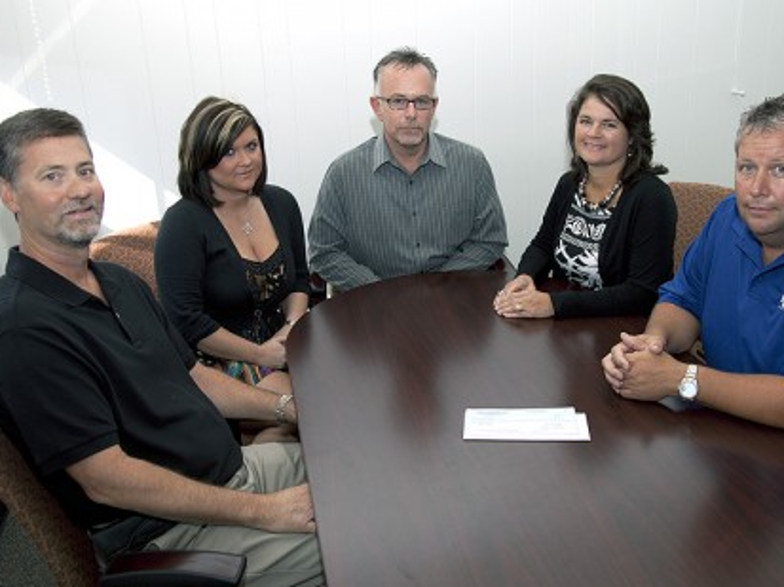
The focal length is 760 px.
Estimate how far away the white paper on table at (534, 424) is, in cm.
146.6
